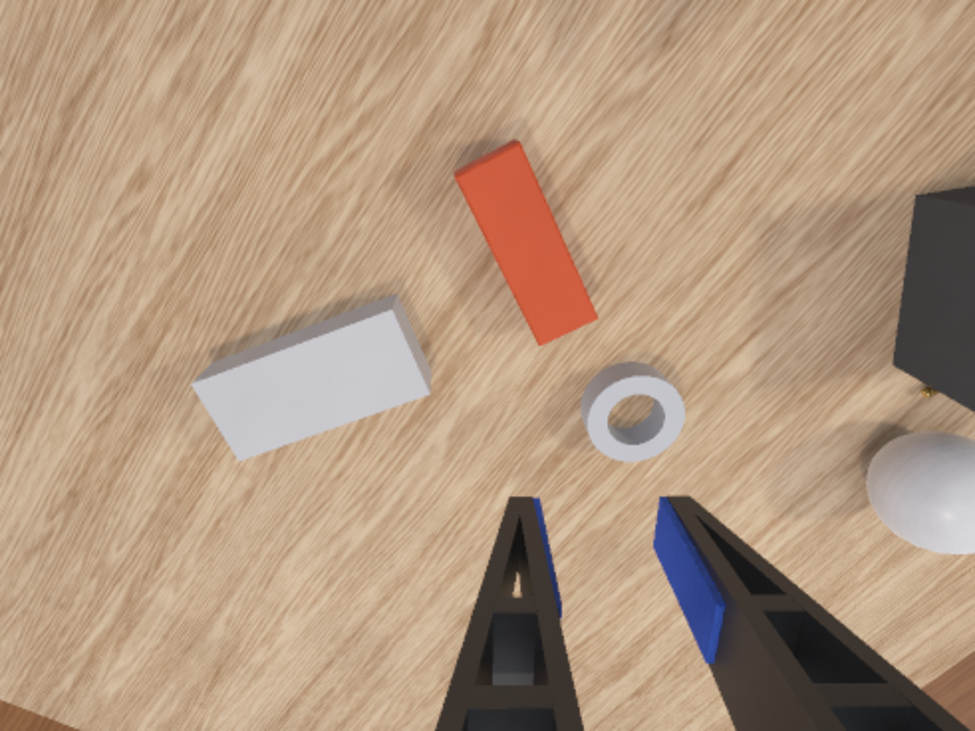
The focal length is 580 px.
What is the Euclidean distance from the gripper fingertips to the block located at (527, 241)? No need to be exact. About 18 centimetres.
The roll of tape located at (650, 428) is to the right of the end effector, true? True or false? True
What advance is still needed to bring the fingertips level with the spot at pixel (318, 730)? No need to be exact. 22 centimetres from the fingertips.
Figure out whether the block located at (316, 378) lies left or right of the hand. Left.
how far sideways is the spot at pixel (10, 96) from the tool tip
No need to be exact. My estimate is 24 centimetres left.
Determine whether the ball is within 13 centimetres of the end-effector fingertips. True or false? False
